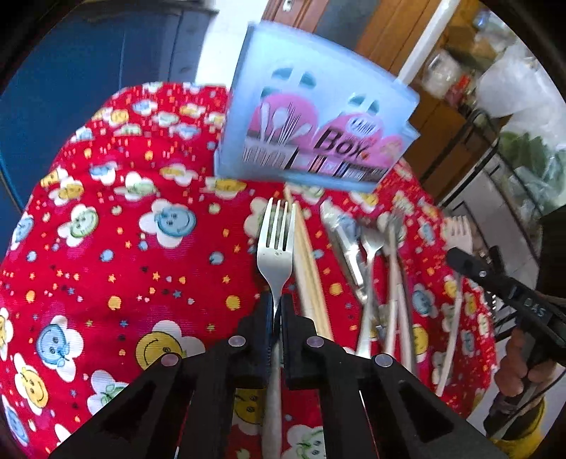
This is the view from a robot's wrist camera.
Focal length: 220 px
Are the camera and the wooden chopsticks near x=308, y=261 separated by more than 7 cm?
Yes
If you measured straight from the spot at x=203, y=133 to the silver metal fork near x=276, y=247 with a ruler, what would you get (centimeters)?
Approx. 17.5 cm
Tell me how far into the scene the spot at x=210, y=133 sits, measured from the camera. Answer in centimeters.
Approx. 22.7 cm
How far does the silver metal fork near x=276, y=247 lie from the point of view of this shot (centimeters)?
Approx. 14.4 cm
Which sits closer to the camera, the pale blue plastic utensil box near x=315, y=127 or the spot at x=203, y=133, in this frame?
The pale blue plastic utensil box near x=315, y=127
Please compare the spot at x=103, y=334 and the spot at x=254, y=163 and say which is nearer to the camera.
The spot at x=103, y=334
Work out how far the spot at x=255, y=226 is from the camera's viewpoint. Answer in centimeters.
Approx. 15.6 cm
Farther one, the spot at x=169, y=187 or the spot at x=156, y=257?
The spot at x=169, y=187
